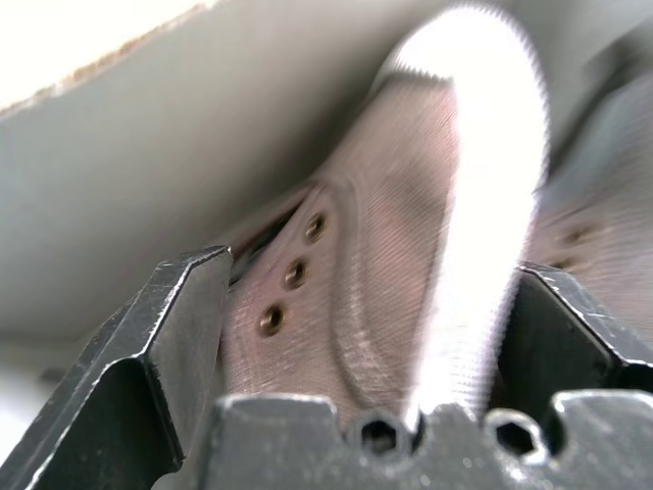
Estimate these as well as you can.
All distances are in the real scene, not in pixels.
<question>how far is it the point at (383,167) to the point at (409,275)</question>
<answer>3.1 centimeters</answer>
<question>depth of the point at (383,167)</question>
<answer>9.9 centimeters</answer>
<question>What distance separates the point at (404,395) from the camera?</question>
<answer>7.2 centimeters</answer>
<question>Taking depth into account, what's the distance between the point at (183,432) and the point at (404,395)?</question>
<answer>3.9 centimeters</answer>
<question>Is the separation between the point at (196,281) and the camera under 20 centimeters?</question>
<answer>yep</answer>
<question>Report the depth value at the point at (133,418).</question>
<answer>6.2 centimeters</answer>
